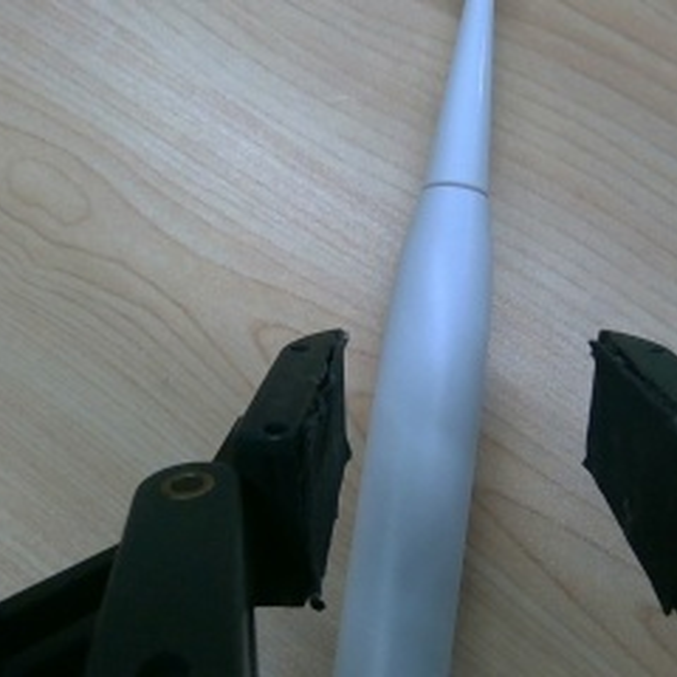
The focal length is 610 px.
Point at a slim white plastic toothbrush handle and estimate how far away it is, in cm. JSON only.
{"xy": [427, 368], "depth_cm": 13.2}
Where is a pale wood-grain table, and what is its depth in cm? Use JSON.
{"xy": [43, 198], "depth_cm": 15.7}
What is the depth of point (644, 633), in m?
0.146
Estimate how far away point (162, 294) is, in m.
0.154
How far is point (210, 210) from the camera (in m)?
0.156
